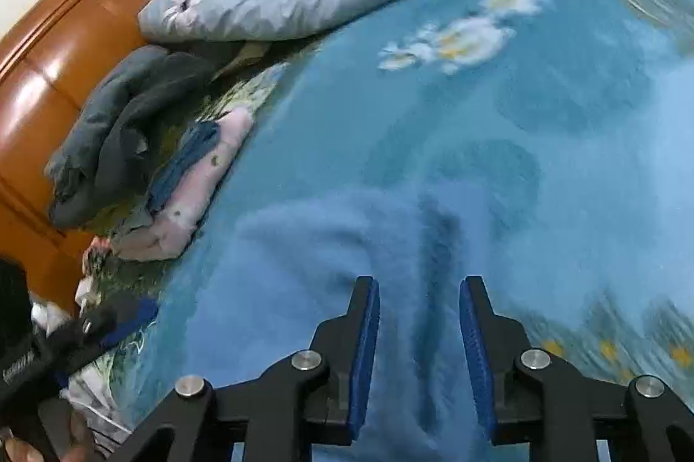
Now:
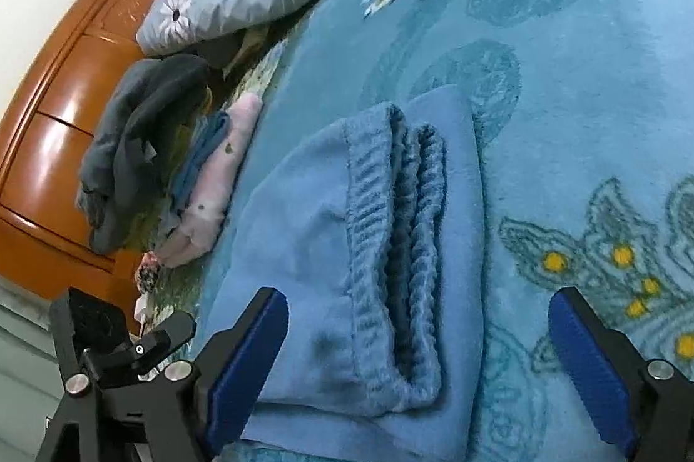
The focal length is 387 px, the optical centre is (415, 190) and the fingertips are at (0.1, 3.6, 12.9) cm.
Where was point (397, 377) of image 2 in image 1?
[420, 432]
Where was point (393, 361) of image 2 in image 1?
[417, 418]
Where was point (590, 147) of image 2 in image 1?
[592, 262]
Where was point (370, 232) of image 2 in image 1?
[400, 304]
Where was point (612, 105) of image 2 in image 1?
[616, 232]
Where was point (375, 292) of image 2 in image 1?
[407, 359]
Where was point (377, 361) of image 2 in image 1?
[404, 416]
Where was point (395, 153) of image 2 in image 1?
[428, 237]
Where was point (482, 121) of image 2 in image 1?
[502, 219]
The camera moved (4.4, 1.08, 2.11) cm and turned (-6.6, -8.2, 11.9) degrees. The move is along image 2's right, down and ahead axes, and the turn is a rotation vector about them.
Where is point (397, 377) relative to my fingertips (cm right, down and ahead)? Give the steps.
Same point in image 1: (420, 432)
Lens distortion: too large to triangulate
Estimated depth ≈ 11.7 cm
Right of the camera ≈ -0.6 cm
Down from the camera ≈ 6.2 cm
From the fingertips = (right, down, depth) - fingertips = (-0.6, 6.2, 11.7) - (0.1, 3.6, 12.9) = (-0.7, 2.6, -1.2) cm
Is that point where the fingertips would close? no
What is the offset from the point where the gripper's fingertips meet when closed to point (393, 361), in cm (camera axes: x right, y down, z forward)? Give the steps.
Same point in image 1: (417, 418)
Lens distortion: significant, but it mostly cancels in the depth
Without the rotation = (417, 418) rotated by (6.6, 8.2, -11.9) degrees = (512, 355)
Disparity in x = 512 - 393 = 119 px
Pixels from centre = 512 - 415 = 97 px
Depth = (focal length * move right - pixels from centre * move ahead) / disparity = (387 * 4.4 - 97 * 2.11) / 119 = (1702.8 - 204.67) / 119 = 1498.13 / 119 = 12.6 cm
Right of the camera ≈ -0.8 cm
Down from the camera ≈ 6.0 cm
From the fingertips = (right, down, depth) - fingertips = (-0.8, 6.0, 12.6) - (0.1, 3.6, 12.9) = (-0.9, 2.4, -0.3) cm
Is that point where the fingertips would close? no
